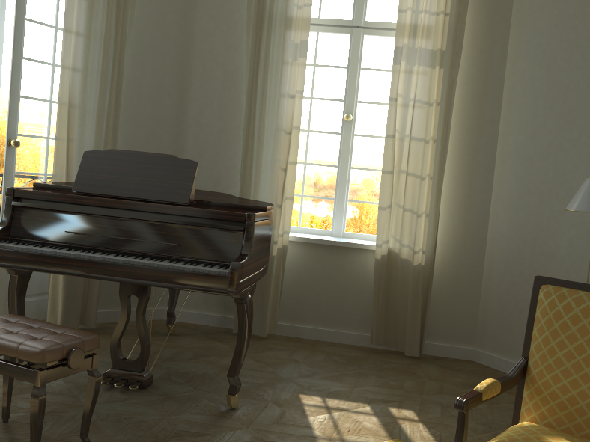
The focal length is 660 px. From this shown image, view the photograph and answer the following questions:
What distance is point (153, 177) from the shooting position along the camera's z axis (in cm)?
389

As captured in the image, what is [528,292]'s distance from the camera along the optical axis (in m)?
5.01

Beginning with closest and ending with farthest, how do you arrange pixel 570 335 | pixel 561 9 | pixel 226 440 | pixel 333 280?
pixel 570 335, pixel 226 440, pixel 561 9, pixel 333 280

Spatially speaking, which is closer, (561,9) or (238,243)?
(238,243)

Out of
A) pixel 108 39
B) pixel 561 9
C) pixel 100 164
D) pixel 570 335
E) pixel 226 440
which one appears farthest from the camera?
pixel 108 39

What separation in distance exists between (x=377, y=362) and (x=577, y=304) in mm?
2787

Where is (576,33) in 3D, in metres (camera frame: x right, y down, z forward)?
(2.04, -1.36, 4.73)

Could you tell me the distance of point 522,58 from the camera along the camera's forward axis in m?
5.11

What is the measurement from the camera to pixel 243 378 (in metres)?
4.47

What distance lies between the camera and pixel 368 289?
5546 mm

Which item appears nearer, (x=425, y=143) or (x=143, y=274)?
(x=143, y=274)

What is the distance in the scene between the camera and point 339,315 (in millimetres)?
5603

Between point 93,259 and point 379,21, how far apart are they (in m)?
3.37

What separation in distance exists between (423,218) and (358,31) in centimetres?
175

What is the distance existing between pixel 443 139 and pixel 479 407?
82.4 inches

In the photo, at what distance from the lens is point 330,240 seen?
18.2 feet

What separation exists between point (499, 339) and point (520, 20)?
2.52 metres

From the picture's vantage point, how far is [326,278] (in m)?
5.61

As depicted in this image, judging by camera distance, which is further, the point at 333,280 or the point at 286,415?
the point at 333,280

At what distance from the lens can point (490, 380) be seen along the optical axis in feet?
7.91

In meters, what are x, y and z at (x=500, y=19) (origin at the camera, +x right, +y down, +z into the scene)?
(1.64, -1.61, 5.22)

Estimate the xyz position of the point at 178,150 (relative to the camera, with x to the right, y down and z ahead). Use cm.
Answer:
(-101, -61, 578)

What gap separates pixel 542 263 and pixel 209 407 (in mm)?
2672
